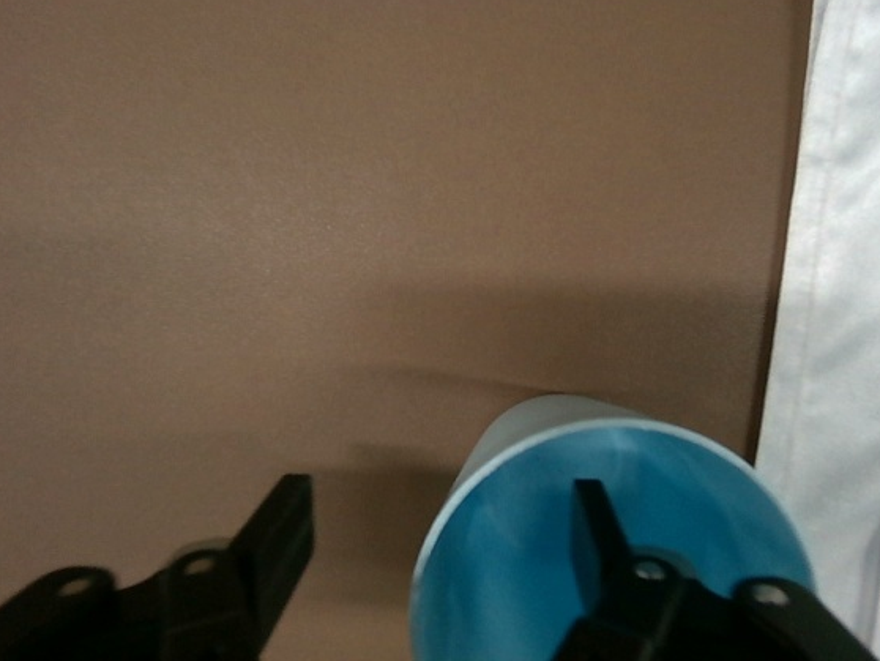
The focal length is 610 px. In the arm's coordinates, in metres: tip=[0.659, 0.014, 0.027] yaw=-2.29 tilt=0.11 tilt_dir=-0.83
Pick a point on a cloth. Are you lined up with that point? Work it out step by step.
Cloth: at (869, 447)
Where the gripper would land: (441, 520)
Offset right in the image ≈ 0.135 m
Offset up in the image ≈ 0.009 m
Image right, in the arm's axes = (cos(yaw), sin(yaw)) = (cos(-2.29), sin(-2.29)) = (-0.659, -0.752)
Image up, in the arm's axes = (-sin(yaw), cos(yaw)) = (0.752, -0.659)
Move = offset right × image right + offset up × image up = 0.135 × (-0.659, -0.752) + 0.009 × (0.752, -0.659) = (-0.082, -0.107) m
Goal = tip + move = (0.659, 0.014) + (-0.082, -0.107) = (0.577, -0.093) m
Distance to move = √((-0.082)² + (-0.107)²) = 0.135 m
Lined up (within 0.02 m)? 0.135 ≥ 0.02, so no
